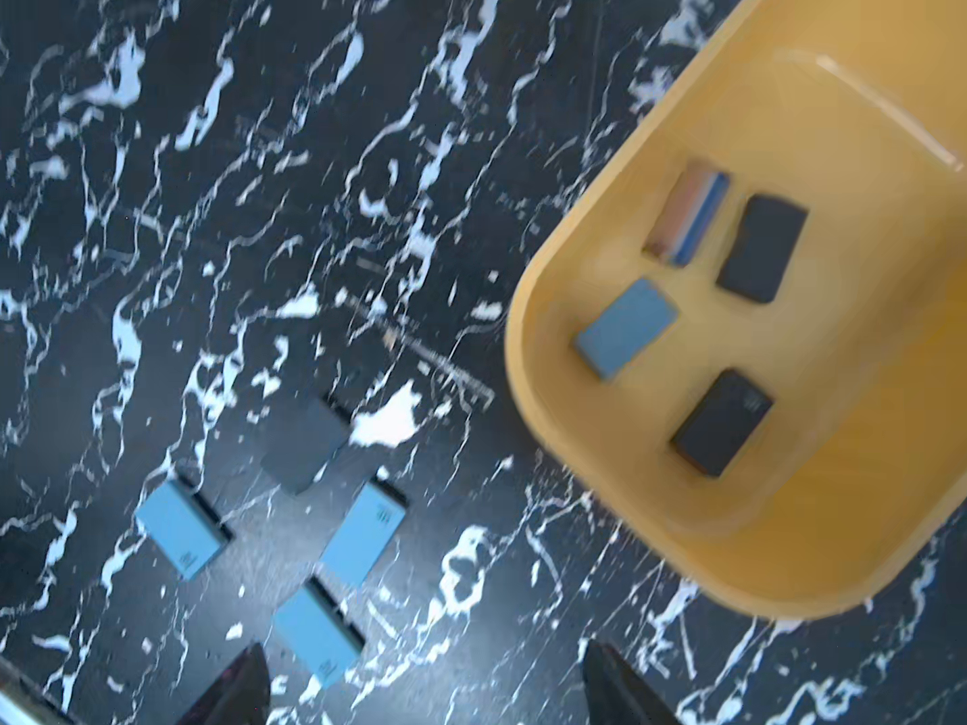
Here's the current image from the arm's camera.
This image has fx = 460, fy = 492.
Turning the camera which way, right or left, would fail to move the striped eraser seen at [699, 191] toward the centre of the frame? Answer: Left
If someone at the camera is told to take the leftmost of the two, which do they pick, the blue eraser seen at [356, 546] or the striped eraser seen at [699, 191]? Answer: The blue eraser
Sweeping across the picture rightward, which of the blue eraser seen at [356, 546] or the blue-grey eraser seen at [640, 315] gets touched first? Answer: The blue eraser
